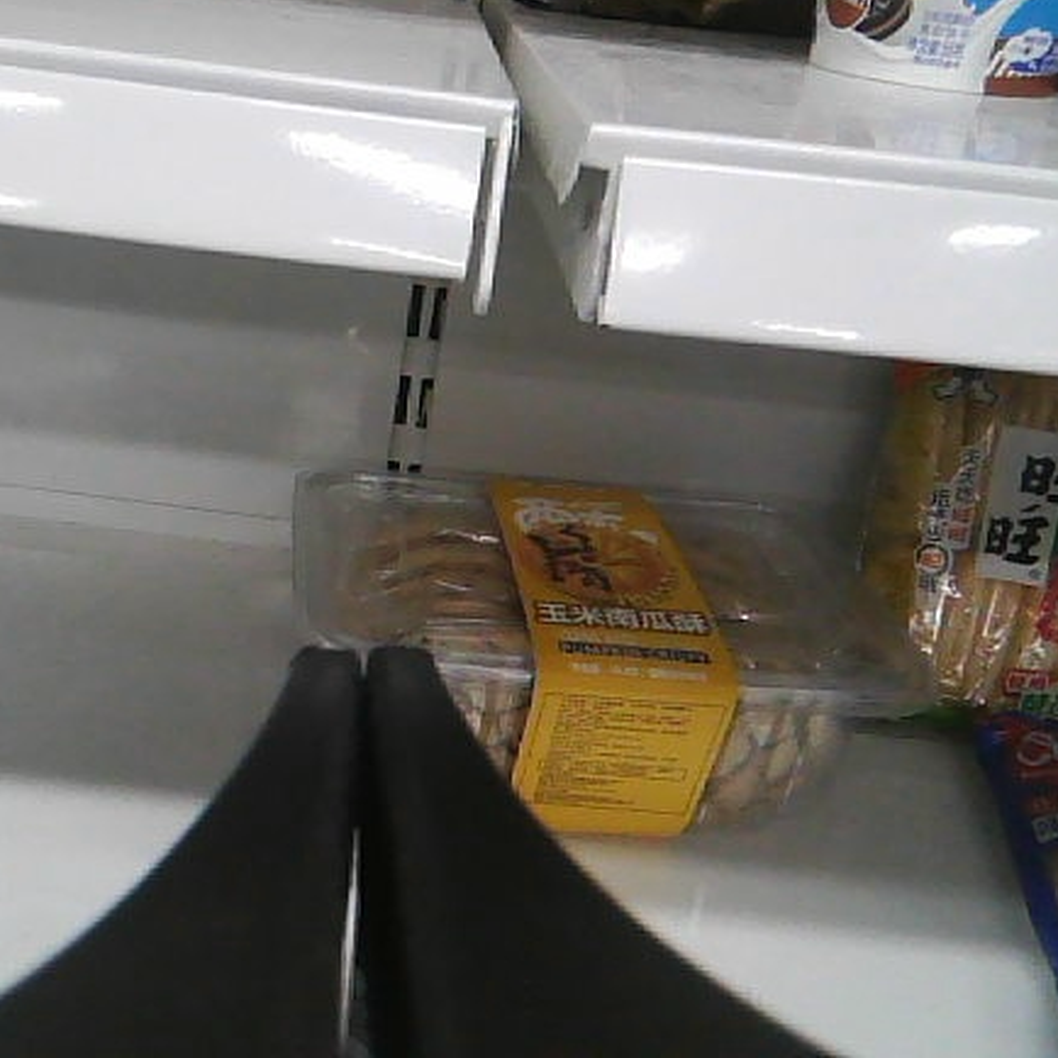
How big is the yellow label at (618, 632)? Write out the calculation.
Real size: about 15.3 cm
Opposite edges: (606, 487), (635, 832)
Size in the image = sqrt((635 - 606)^2 + (832 - 487)^2) = 346 px
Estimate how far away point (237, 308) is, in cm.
60.9
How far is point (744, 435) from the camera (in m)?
0.62
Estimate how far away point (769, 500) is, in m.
0.63
